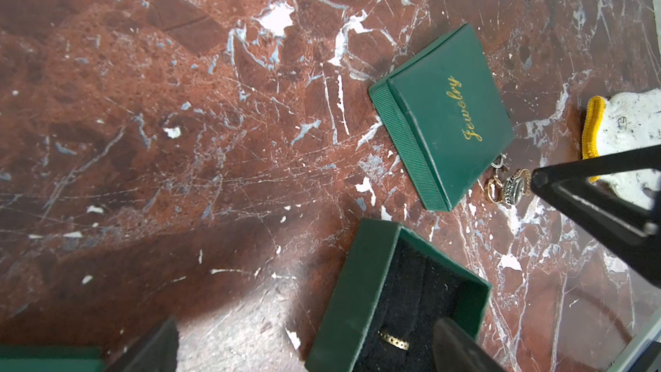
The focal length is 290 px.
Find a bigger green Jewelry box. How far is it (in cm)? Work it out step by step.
Pixel: (437, 99)
Opposite edges: (417, 54), (478, 176)
Apparent span = √((478 − 417)² + (176 − 54)²) = 136 px
Physical span ≈ 8.3 cm
Depth = focal length × physical span / apparent span = 290 × 8.3 / 136 = 17.7 cm
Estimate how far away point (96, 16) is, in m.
0.118
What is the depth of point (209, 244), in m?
0.133
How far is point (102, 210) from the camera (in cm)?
11.6
